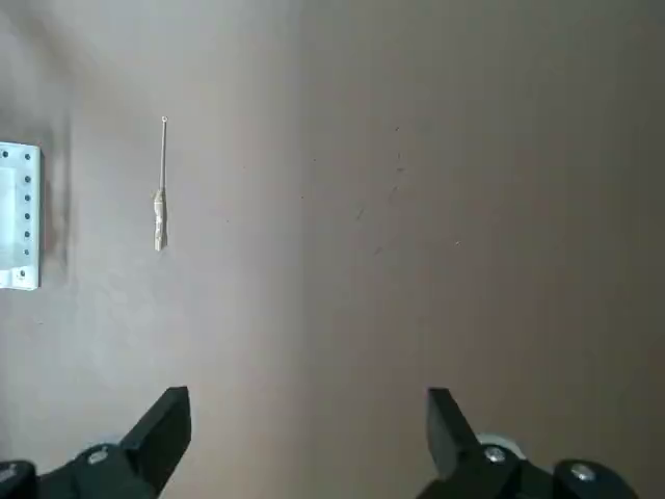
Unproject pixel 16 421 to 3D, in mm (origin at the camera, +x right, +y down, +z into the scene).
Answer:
(-519, 278, 654)

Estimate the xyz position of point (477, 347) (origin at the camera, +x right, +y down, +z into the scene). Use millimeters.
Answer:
(212, 143, 594)

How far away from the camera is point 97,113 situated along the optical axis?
1.918 feet

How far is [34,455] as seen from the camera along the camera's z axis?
2.164 ft

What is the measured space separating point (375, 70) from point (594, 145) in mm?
319

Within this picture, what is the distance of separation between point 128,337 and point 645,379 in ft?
2.562

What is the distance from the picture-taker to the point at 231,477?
644 millimetres

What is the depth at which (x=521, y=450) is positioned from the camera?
60.9cm

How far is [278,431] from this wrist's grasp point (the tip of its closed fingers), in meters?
0.532

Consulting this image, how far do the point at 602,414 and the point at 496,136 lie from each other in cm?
44.0

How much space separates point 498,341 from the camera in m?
0.591

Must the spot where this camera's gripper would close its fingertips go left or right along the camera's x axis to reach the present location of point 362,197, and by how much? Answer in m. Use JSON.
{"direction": "right", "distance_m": 0.049}

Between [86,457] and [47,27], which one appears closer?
[86,457]

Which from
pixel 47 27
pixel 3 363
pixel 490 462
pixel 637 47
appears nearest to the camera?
pixel 490 462

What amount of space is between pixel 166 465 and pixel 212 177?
1.681 ft

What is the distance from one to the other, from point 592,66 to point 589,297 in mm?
320

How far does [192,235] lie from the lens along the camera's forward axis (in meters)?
0.599

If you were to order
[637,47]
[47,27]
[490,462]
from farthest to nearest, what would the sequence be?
[47,27] → [637,47] → [490,462]

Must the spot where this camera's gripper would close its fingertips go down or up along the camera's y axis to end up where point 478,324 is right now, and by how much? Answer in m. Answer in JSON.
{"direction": "down", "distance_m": 0.054}

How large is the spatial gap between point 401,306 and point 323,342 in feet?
0.424

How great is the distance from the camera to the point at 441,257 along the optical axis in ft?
1.907

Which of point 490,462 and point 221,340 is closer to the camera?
point 490,462

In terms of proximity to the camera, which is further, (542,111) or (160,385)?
(160,385)

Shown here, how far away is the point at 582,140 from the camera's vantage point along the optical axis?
550 mm

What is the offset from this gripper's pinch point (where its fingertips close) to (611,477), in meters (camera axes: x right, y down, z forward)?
(0.070, -0.005, -0.067)

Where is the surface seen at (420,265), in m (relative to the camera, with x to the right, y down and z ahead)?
(0.125, 0.021, 0.584)

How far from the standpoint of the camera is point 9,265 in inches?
23.51
